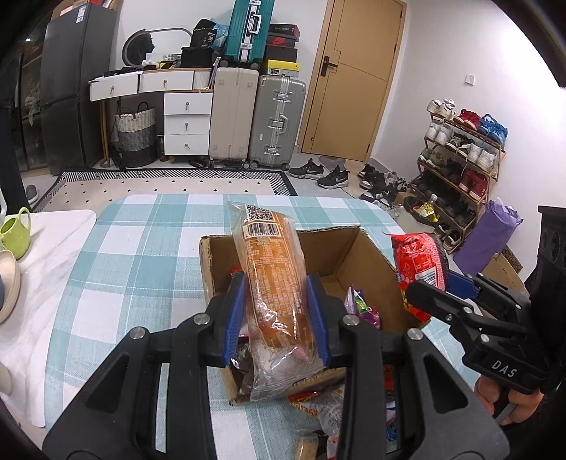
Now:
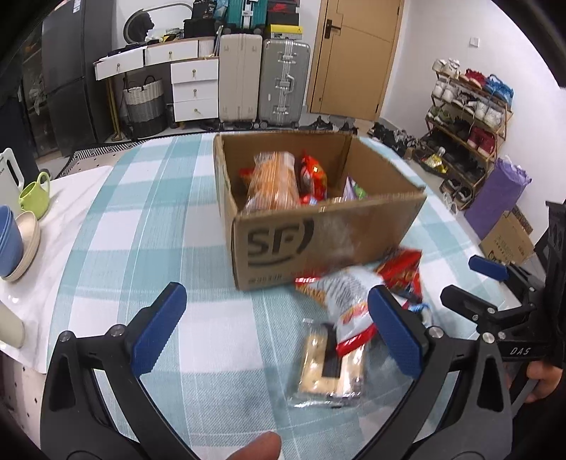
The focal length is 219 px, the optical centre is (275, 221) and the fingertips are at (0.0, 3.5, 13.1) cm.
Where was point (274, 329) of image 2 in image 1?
[269, 439]
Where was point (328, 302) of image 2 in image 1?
[320, 419]
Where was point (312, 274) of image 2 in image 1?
[305, 395]
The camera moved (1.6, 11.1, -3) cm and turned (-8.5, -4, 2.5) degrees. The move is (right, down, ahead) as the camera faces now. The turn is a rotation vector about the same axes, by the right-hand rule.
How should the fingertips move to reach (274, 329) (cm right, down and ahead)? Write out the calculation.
In image 1: (269, 439)
Lens distortion: too large to triangulate
Depth by eye ≈ 24.0 cm
Right of the camera ≈ -0.1 cm
Down from the camera ≈ 13.0 cm
Offset = (right, down, depth) - fingertips = (-0.1, 13.0, 24.0) - (0.0, 3.5, 13.1) = (-0.1, 9.5, 10.9) cm
Between the fingers? no
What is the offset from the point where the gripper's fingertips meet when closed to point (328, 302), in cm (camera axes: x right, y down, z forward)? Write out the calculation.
In image 1: (320, 419)
Lens distortion: too large to triangulate
Depth by eye ≈ 22.9 cm
Right of the camera ≈ 6.0 cm
Down from the camera ≈ 9.1 cm
Offset = (right, down, depth) - fingertips = (6.0, 9.1, 22.9) - (0.0, 3.5, 13.1) = (6.0, 5.6, 9.8) cm
Between the fingers? no
